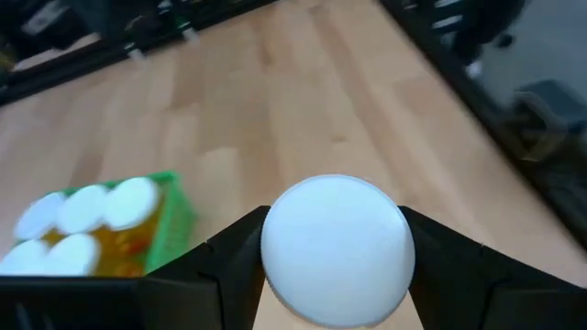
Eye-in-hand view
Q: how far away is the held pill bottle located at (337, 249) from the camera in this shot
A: About 85 mm
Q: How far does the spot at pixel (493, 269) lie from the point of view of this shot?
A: About 60 mm
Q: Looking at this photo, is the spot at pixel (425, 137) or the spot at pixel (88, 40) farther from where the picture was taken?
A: The spot at pixel (88, 40)
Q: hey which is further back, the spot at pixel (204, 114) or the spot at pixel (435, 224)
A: The spot at pixel (204, 114)
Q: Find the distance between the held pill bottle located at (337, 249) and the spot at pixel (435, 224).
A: About 30 mm
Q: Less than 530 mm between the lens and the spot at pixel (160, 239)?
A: Yes
